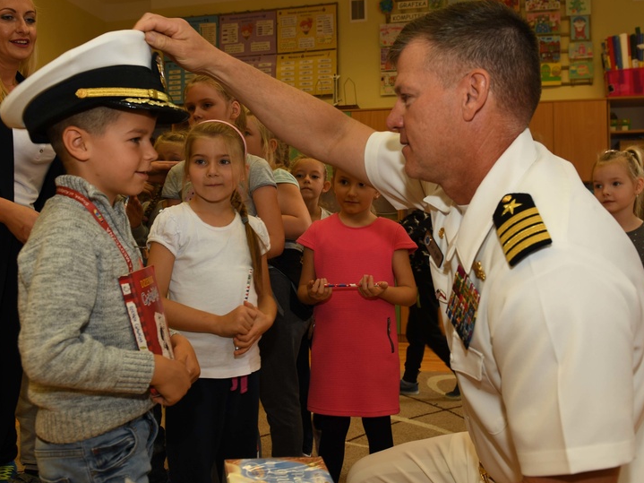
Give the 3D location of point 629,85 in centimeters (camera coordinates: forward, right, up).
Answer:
(642, 301, 153)

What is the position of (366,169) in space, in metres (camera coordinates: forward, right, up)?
(1.87, 0.13, 0.20)

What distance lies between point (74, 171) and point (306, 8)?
6.50 metres

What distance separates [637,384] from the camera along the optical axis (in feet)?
3.74

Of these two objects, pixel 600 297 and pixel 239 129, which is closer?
pixel 600 297

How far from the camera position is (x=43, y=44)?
6.95 metres

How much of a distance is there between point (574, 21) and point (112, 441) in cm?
670

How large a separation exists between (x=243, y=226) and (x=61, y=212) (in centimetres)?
92

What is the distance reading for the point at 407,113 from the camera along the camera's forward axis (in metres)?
1.37

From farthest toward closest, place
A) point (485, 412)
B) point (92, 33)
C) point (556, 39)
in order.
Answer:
point (92, 33)
point (556, 39)
point (485, 412)

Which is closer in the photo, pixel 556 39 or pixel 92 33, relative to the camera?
pixel 556 39

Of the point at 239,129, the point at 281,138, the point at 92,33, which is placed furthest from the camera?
the point at 92,33

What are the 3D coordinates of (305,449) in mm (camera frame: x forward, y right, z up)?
(3026, -71, -930)

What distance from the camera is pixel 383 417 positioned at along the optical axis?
2.51 m

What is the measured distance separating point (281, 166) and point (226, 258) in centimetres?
115

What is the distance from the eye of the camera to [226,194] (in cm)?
215

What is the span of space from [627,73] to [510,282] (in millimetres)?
6248

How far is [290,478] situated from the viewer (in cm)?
99

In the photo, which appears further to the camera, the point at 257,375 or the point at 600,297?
the point at 257,375

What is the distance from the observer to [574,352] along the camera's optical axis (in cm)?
94

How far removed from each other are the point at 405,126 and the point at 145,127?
0.55 m

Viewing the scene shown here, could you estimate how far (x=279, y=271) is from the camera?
2641mm

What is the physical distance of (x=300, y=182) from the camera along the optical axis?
11.1 feet
